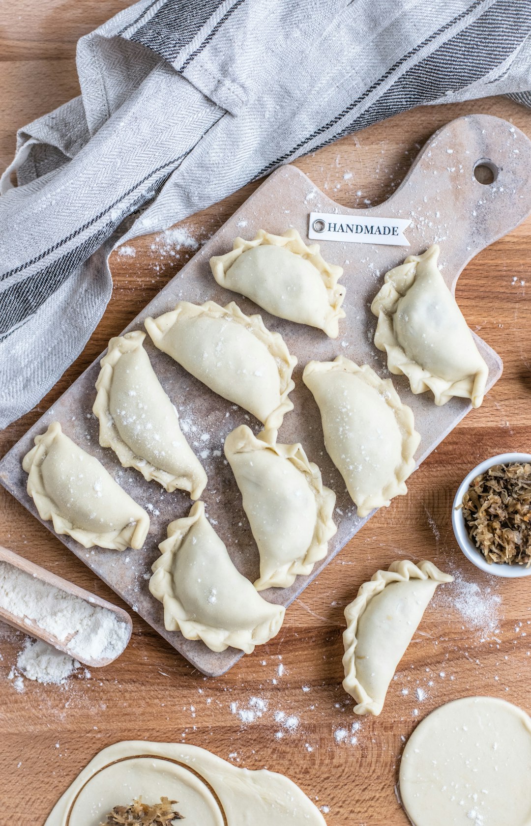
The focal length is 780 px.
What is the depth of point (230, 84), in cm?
41.4
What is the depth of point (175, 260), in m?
0.450
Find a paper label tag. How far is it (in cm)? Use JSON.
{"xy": [357, 229], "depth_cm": 44.5}
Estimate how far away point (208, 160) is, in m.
0.428
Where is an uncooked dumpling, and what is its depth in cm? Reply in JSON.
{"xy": [281, 505], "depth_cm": 42.3}
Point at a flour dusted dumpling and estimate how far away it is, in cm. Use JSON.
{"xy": [142, 418], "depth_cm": 42.5}
